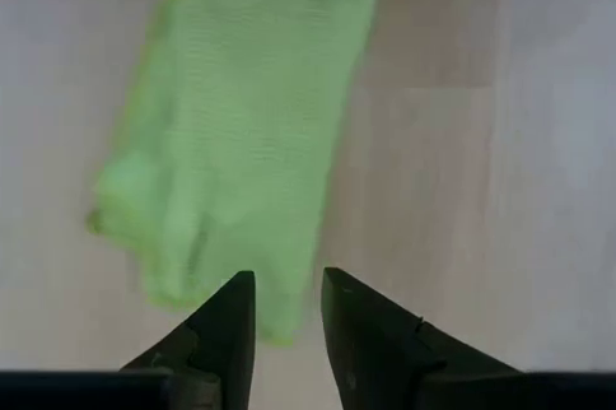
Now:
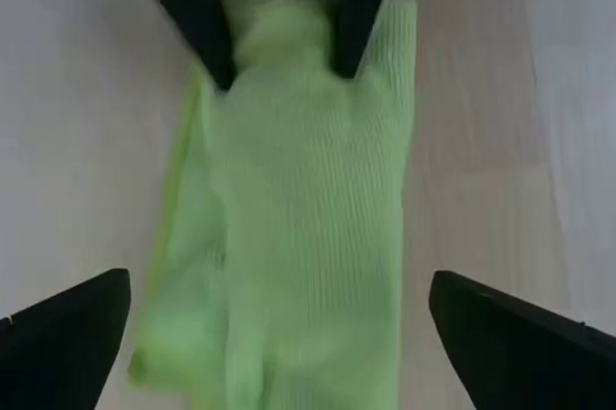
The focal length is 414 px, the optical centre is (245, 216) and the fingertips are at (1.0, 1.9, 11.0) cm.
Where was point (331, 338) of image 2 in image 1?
[261, 199]
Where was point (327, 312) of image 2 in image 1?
[260, 179]
